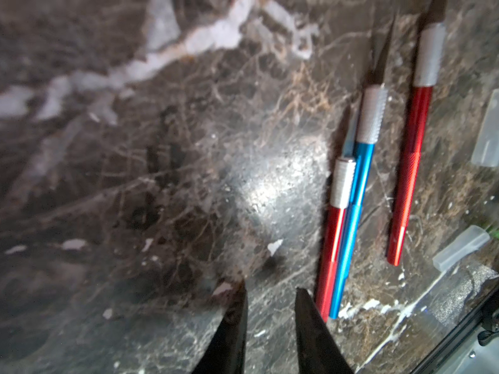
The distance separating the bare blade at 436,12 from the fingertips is 13.1 cm.
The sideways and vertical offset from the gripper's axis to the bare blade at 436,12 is 6.6 cm right and 10.7 cm up.
